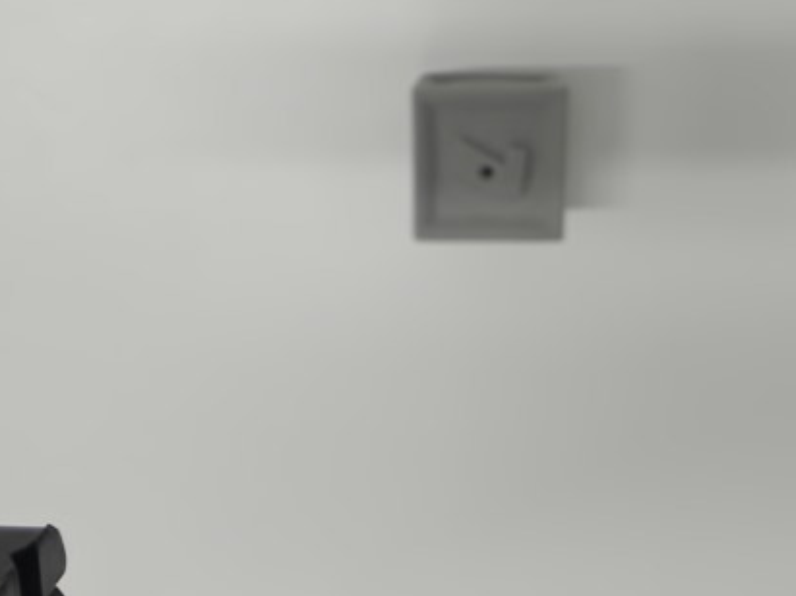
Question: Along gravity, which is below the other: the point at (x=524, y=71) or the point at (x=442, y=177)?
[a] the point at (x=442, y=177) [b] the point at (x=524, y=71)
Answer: [b]

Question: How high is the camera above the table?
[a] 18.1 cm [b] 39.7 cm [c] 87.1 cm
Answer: [b]

